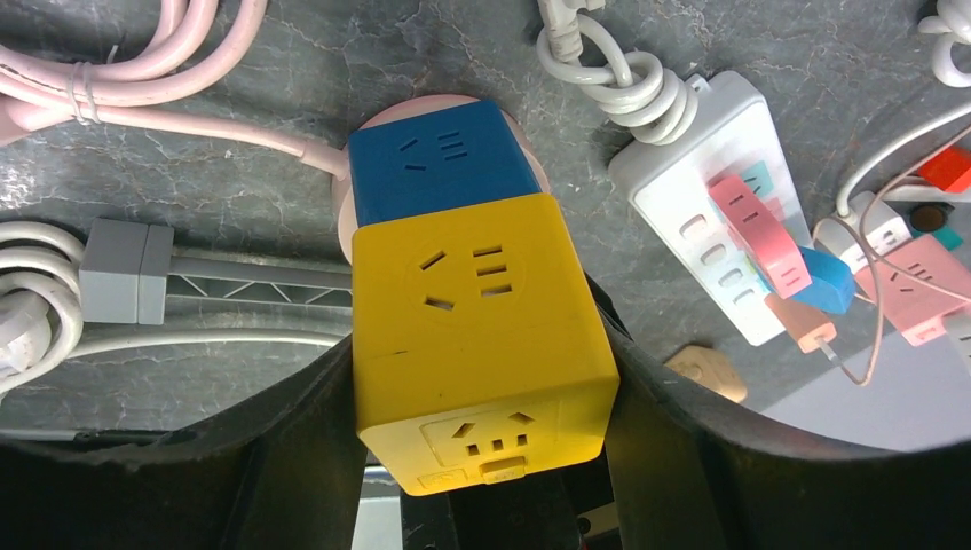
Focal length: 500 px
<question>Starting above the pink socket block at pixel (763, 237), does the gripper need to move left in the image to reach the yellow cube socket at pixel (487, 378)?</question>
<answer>yes</answer>
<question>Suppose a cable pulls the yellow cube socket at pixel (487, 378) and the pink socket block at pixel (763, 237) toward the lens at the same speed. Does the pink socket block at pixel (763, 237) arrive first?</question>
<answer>no</answer>
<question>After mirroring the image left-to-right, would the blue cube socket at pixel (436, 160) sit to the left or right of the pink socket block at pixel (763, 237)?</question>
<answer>right</answer>
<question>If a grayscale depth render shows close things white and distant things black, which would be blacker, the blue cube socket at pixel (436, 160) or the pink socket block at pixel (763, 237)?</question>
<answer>the pink socket block</answer>
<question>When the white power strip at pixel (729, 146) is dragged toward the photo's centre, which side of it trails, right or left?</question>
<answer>right</answer>
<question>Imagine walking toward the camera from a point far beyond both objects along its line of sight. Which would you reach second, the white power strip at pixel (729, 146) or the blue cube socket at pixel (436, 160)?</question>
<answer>the blue cube socket</answer>
